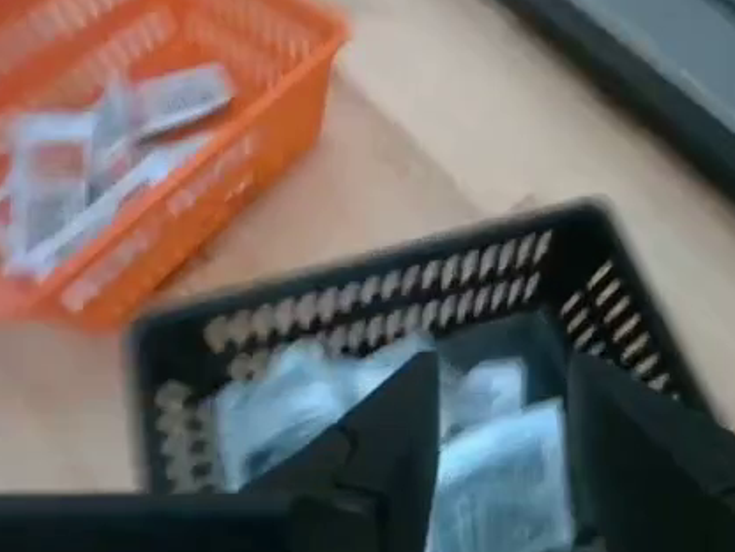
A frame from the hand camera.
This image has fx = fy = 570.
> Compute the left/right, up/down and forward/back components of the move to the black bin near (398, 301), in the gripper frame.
The TCP reaches the black bin near (398, 301) after a tool-frame translation of 3.0cm to the left, 2.2cm down and 8.8cm forward.
